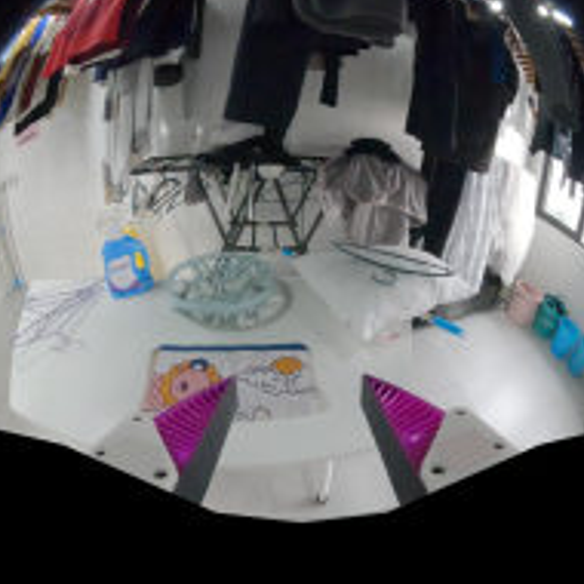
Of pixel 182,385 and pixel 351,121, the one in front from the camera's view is pixel 182,385.
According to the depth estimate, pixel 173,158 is 1383 mm from the camera.
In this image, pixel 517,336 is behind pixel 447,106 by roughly 1450 mm.
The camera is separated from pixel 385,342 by 658 mm.
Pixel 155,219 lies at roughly 1171 mm from the camera.
